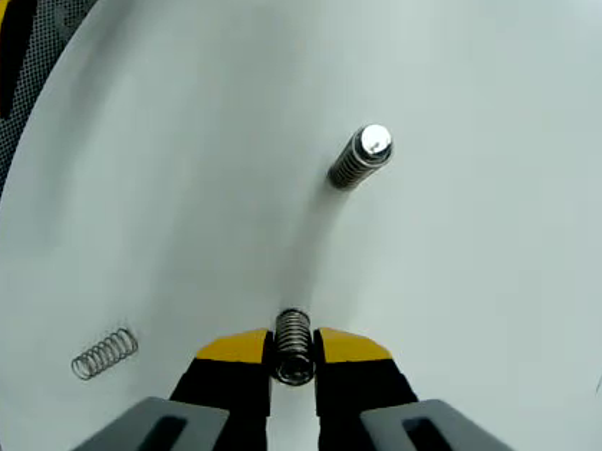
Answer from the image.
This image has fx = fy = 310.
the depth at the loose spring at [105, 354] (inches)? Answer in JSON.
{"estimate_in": 5.7}
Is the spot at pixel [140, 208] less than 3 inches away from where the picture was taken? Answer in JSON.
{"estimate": false}
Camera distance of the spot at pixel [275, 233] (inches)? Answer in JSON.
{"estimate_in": 6.1}
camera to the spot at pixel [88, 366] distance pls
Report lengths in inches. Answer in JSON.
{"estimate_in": 5.7}
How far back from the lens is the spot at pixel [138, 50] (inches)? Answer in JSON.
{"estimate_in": 6.1}
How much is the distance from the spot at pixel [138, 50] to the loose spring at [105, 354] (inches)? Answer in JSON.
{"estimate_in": 7.7}
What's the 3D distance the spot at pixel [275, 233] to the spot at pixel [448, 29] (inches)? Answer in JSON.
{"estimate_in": 7.5}
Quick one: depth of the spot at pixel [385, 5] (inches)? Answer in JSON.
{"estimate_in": 6.5}
